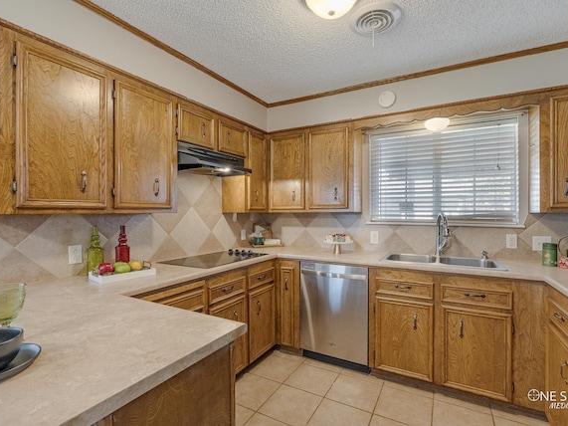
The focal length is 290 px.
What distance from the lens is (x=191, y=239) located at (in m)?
2.70

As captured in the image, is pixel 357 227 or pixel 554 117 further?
pixel 357 227

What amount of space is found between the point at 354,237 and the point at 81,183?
7.73ft

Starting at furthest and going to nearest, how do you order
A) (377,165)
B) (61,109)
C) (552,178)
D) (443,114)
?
1. (377,165)
2. (443,114)
3. (552,178)
4. (61,109)

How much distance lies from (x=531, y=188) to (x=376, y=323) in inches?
63.8

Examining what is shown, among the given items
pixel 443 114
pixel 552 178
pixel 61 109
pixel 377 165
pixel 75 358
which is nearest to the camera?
pixel 75 358

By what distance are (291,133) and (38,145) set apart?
2.16 meters

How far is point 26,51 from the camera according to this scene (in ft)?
4.72

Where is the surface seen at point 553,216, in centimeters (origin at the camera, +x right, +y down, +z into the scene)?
(212, 3, 225)

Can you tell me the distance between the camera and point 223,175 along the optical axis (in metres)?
2.90

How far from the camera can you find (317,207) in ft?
9.63

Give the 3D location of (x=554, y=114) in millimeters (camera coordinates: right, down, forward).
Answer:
(1918, -694, 2023)

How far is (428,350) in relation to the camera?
214cm

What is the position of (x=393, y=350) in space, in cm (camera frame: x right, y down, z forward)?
(86, 108, 226)

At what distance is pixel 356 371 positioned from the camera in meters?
2.42

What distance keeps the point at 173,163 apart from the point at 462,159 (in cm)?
245

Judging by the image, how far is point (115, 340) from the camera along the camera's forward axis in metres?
0.96

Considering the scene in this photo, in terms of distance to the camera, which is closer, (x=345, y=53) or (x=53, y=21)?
(x=53, y=21)

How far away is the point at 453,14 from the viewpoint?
5.89ft

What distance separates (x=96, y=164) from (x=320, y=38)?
1684mm

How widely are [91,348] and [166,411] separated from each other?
0.99 ft

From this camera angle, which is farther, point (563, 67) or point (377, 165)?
point (377, 165)

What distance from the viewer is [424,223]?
8.80 ft
